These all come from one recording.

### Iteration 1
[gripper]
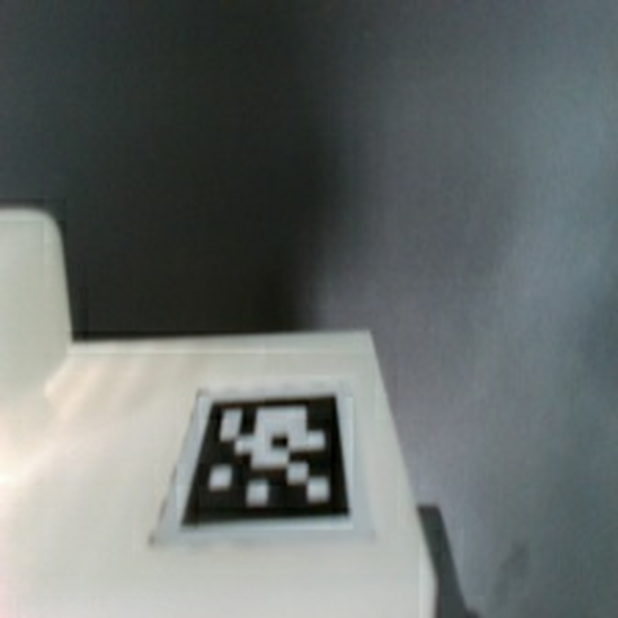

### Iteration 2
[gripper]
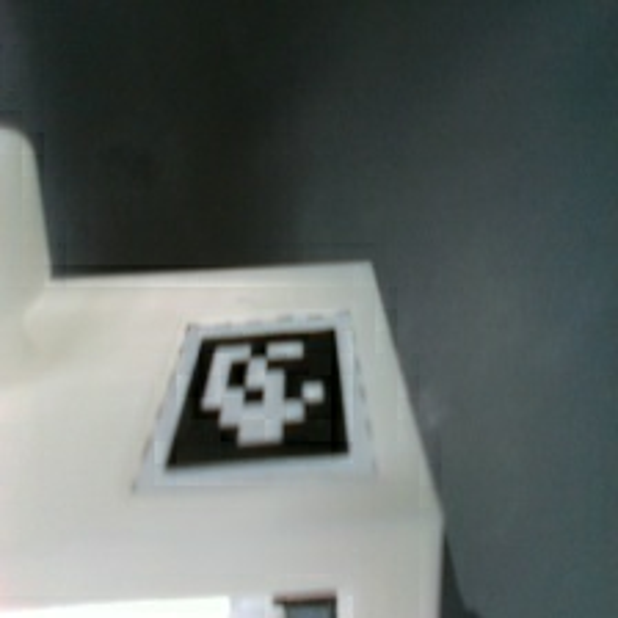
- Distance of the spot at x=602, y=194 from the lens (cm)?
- About 13.8 centimetres.
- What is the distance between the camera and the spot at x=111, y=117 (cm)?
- About 12.3 centimetres.
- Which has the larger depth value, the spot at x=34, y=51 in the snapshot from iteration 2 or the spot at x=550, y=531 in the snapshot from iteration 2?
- The spot at x=550, y=531 in the snapshot from iteration 2.
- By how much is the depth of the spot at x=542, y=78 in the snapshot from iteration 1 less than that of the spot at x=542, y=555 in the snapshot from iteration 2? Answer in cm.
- 7.3 centimetres.
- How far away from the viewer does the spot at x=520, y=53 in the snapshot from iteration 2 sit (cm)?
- About 12.6 centimetres.
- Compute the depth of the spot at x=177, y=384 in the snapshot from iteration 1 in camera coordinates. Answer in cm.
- About 7.6 centimetres.
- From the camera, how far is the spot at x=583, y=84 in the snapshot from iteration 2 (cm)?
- About 13.0 centimetres.
